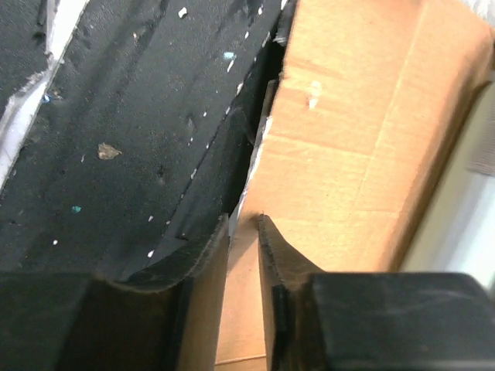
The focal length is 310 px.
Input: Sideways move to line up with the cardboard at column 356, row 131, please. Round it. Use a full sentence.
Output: The lateral move that lines the hand up with the cardboard at column 356, row 131 is 6cm to the right.
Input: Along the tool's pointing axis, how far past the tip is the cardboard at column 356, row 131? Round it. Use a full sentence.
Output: The gripper's remaining advance to be level with the cardboard at column 356, row 131 is 4cm.
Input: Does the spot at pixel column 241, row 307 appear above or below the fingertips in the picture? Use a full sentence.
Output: In the picture, the spot at pixel column 241, row 307 is below the fingertips.
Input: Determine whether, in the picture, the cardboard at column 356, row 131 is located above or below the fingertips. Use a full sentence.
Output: The cardboard at column 356, row 131 appears above the fingertips in the picture.
